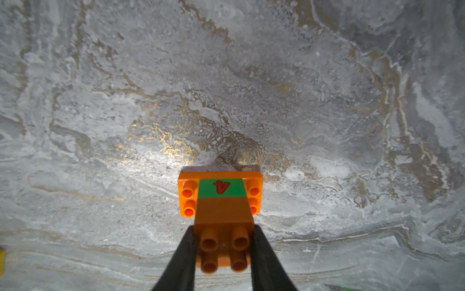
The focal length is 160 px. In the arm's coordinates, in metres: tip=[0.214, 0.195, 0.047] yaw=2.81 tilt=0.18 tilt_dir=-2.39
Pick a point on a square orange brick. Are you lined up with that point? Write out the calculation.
Square orange brick: at (222, 219)
Spot straight below the gripper: (226, 235)
Error right in the picture ≈ -0.003 m
Error up in the picture ≈ 0.017 m
Picture right, in the arm's axes = (cos(yaw), sin(yaw)) = (cos(2.81), sin(2.81)) = (-0.946, 0.326)
Picture up, in the arm's axes = (-sin(yaw), cos(yaw)) = (-0.326, -0.946)
Move = error right × picture right + error up × picture up = -0.003 × (-0.946, 0.326) + 0.017 × (-0.326, -0.946) = (-0.003, -0.017) m
Goal = tip + move = (0.214, 0.195) + (-0.003, -0.017) = (0.211, 0.178) m
Distance to move = √((-0.003)² + (-0.017)²) = 0.017 m
Lined up (within 0.02 m)? 0.017 < 0.02, so yes
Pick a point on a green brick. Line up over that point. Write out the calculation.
Green brick: at (221, 187)
Spot straight below the gripper: (226, 235)
Error right in the picture ≈ -0.002 m
Error up in the picture ≈ 0.018 m
Picture right, in the arm's axes = (cos(yaw), sin(yaw)) = (cos(2.81), sin(2.81)) = (-0.946, 0.326)
Picture up, in the arm's axes = (-sin(yaw), cos(yaw)) = (-0.326, -0.946)
Move = error right × picture right + error up × picture up = -0.002 × (-0.946, 0.326) + 0.018 × (-0.326, -0.946) = (-0.004, -0.018) m
Goal = tip + move = (0.214, 0.195) + (-0.004, -0.018) = (0.210, 0.177) m
Distance to move = √((-0.004)² + (-0.018)²) = 0.018 m
Lined up before moving (within 0.02 m)? 0.018 < 0.02, so yes
